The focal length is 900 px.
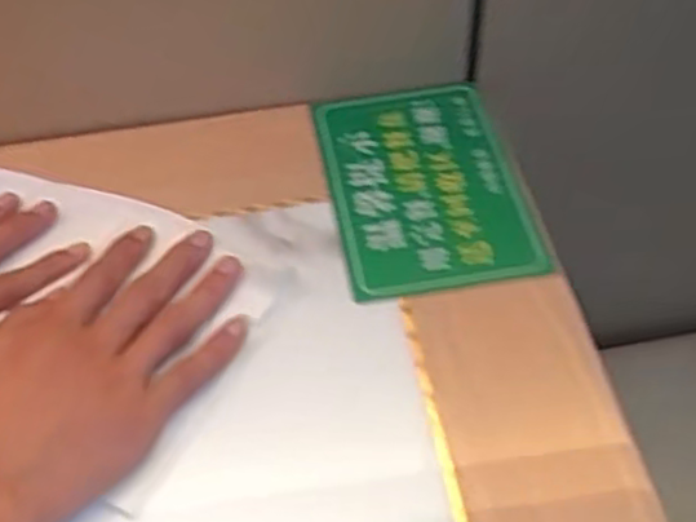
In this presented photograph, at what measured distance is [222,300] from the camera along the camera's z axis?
0.412m

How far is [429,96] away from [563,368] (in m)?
0.175

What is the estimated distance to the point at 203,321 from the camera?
1.319 feet

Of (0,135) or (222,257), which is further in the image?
(0,135)

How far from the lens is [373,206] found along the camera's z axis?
45.2 centimetres

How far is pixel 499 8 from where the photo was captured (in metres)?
0.460

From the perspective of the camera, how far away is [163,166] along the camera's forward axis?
1.537 ft

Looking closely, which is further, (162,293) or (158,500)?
(162,293)

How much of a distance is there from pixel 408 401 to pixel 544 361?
0.064 metres

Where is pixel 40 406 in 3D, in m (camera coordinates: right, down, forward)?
(-0.120, 0.057, 0.348)

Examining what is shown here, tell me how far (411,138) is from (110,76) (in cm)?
16.0

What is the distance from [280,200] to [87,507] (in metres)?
0.178

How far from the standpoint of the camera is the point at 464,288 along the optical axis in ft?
1.373

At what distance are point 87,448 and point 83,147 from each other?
0.626 feet

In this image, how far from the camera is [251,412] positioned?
1.229ft

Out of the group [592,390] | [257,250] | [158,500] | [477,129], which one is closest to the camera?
[158,500]

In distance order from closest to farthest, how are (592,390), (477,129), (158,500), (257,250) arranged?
(158,500), (592,390), (257,250), (477,129)

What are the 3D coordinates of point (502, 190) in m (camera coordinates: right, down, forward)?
(0.078, -0.035, 0.454)

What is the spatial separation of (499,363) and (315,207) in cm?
12.2

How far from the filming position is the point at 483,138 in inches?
18.75

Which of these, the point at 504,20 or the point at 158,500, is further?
the point at 504,20

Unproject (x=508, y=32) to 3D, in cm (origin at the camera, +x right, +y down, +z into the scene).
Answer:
(8.3, -11.8, 47.0)

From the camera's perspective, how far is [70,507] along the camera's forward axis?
1.143 feet
